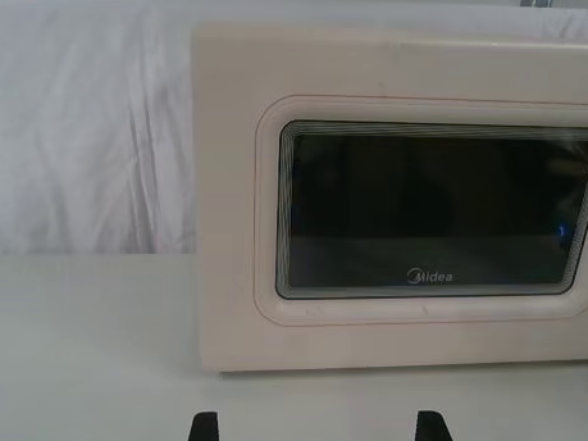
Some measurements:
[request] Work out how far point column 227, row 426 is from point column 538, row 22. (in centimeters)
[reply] Roughly 62.6 cm in a straight line.
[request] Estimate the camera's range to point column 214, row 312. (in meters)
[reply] Estimated at 0.356 m.
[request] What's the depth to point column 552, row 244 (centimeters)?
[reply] It's roughly 37.8 cm from the lens.
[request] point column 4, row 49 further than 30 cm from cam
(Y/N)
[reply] Y
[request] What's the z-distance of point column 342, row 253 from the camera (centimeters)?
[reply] Maybe 36.0 cm.
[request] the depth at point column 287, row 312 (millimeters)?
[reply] Estimated at 364 mm.
